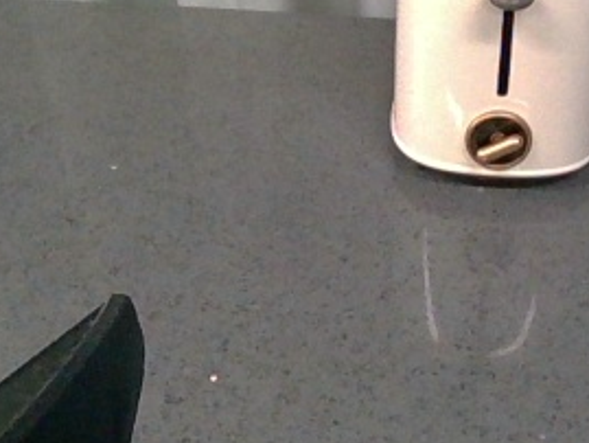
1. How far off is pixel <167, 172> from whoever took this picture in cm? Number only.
58.4
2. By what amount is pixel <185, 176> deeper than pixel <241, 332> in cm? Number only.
11.9
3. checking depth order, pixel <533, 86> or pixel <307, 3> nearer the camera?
pixel <533, 86>
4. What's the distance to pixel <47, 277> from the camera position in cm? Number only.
50.4
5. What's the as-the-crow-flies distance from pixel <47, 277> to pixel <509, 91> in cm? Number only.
27.8
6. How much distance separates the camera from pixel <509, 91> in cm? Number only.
48.8
